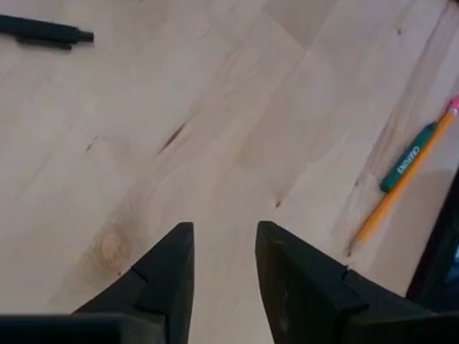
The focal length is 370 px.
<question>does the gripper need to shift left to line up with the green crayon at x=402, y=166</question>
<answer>No.</answer>
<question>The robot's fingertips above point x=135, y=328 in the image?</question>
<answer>Yes.</answer>
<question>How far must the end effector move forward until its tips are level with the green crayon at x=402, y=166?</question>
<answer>Around 19.4 centimeters to go.</answer>
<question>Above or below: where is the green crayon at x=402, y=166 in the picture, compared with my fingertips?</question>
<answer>The green crayon at x=402, y=166 appears above the fingertips in the picture.</answer>
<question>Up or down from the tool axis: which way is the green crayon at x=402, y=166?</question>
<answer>It's down in the gripper's frame.</answer>
